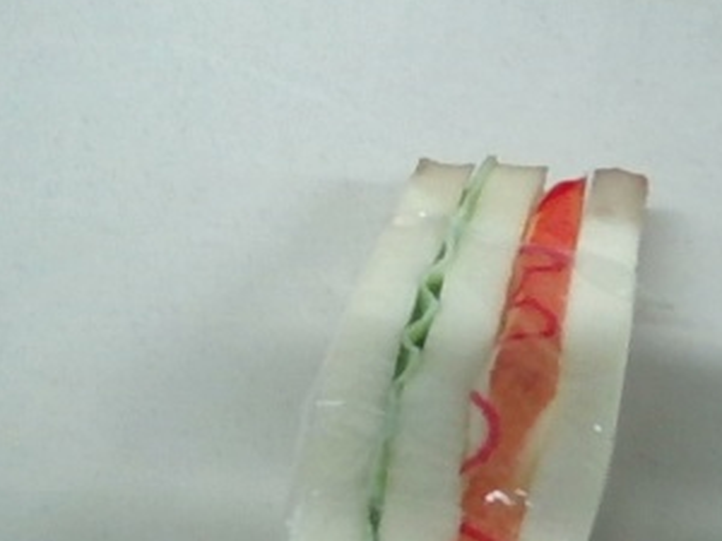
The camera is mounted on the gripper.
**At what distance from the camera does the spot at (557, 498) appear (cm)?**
13.0 cm.

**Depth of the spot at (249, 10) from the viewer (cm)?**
21.7 cm.

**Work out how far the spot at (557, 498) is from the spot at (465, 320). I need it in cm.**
3.1 cm.

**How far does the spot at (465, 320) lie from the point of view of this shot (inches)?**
5.7 in.

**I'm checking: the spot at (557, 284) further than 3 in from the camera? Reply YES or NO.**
YES.

